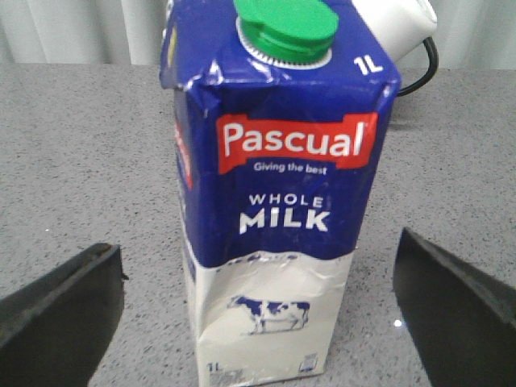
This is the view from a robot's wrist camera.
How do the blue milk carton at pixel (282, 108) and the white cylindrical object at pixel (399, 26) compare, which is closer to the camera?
the blue milk carton

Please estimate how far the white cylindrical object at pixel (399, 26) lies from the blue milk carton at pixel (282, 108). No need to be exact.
about 273 mm

